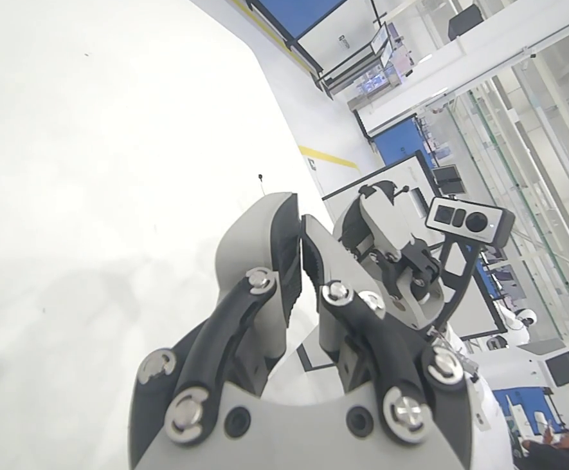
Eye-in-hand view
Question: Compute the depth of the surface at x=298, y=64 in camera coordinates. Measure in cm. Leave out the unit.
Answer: 301.9

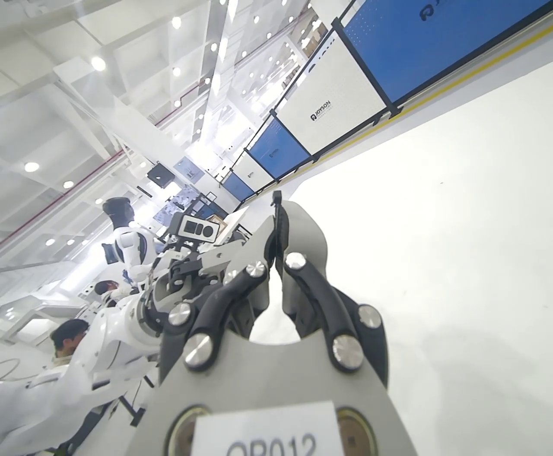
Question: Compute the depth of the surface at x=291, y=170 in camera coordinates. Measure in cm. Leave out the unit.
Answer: 386.7

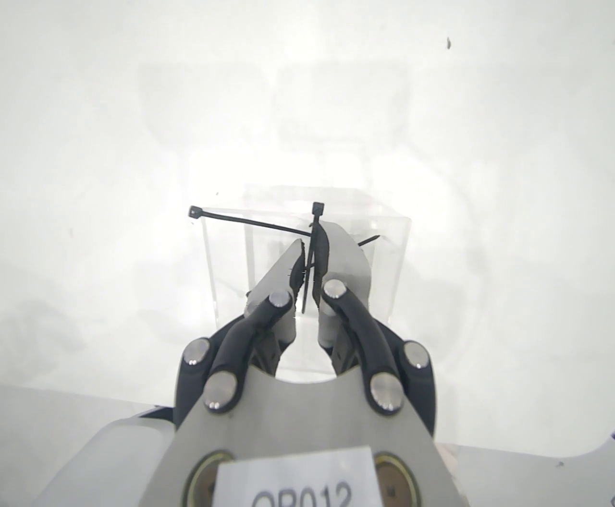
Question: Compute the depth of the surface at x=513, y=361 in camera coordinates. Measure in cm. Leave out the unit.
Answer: 15.1

